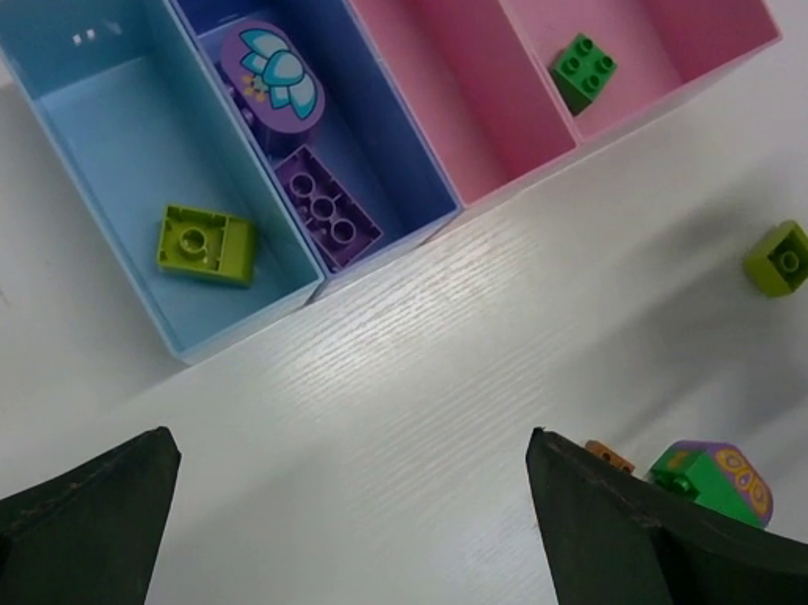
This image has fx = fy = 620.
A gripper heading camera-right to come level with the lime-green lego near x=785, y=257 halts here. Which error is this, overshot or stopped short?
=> Stopped short
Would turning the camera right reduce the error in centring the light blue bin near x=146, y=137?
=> No
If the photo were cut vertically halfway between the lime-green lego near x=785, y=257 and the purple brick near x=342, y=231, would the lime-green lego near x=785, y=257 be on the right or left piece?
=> Right
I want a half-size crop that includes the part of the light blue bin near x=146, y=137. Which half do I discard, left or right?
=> Right
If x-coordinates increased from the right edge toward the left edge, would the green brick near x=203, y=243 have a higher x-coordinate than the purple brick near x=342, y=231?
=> Yes
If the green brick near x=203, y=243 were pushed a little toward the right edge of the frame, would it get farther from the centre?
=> No
